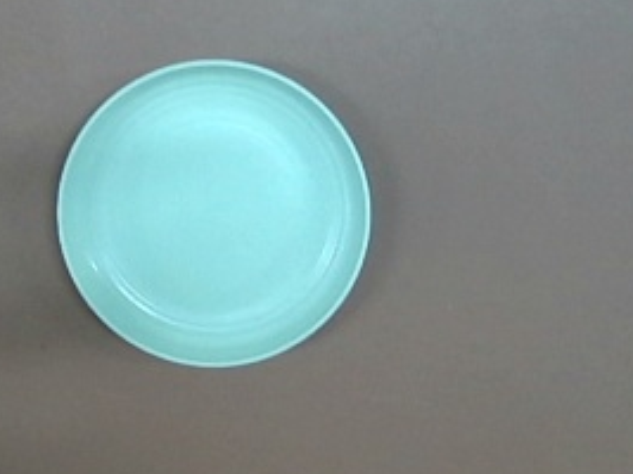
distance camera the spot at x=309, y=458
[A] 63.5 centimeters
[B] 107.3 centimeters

A

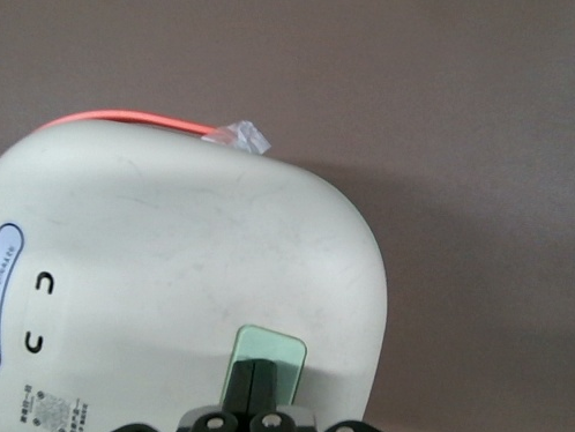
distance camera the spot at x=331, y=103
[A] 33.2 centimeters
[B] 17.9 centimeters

A

